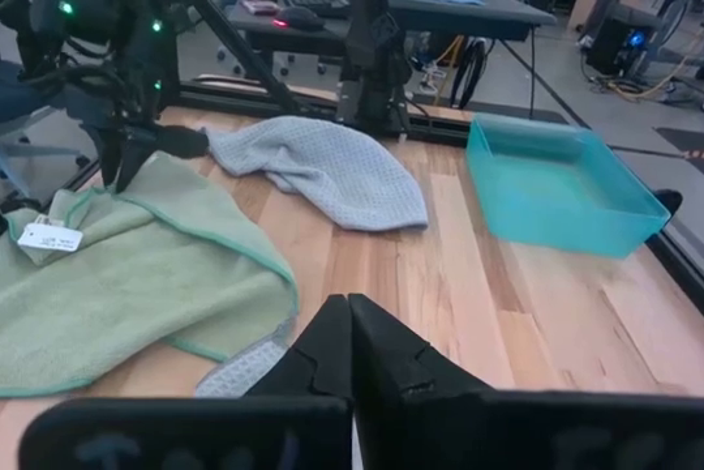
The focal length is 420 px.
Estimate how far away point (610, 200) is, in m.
0.578
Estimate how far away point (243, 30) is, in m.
1.013
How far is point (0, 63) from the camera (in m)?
1.977
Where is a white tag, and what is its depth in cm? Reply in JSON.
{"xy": [48, 236], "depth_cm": 40.3}
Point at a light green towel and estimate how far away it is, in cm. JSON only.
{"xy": [176, 276], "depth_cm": 42.1}
